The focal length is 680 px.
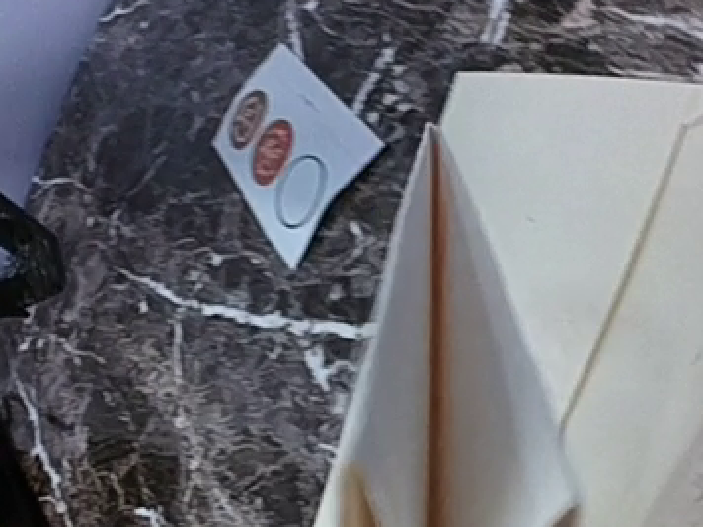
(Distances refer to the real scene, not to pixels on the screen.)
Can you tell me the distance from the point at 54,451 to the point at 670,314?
0.40 meters

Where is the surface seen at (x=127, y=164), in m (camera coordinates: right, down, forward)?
(-0.153, -0.068, 0.442)

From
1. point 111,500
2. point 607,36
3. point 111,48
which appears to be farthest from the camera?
point 111,48

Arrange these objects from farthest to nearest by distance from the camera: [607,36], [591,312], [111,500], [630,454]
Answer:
[111,500], [607,36], [591,312], [630,454]

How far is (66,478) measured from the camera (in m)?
0.40

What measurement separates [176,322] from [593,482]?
0.23 m

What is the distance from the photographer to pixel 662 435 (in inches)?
6.43

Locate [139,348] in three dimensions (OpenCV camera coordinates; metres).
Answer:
(-0.119, 0.046, 0.366)

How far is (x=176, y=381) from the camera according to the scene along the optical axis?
0.33 metres

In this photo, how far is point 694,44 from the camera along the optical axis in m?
0.19

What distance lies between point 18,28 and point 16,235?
52.6 centimetres

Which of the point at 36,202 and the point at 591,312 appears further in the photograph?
the point at 36,202

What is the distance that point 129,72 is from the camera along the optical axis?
489 mm

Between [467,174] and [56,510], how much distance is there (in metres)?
0.35

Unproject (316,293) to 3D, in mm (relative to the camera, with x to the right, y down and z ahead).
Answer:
(-14, 12, 274)

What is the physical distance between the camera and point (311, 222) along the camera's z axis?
0.919ft

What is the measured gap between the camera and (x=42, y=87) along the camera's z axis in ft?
1.97

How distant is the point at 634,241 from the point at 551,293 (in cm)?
3.0

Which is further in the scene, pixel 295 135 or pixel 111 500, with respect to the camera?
pixel 111 500

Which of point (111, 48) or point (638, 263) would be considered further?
point (111, 48)

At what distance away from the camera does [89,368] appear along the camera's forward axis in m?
0.41

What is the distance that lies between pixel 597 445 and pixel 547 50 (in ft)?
0.45

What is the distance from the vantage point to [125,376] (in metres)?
0.37
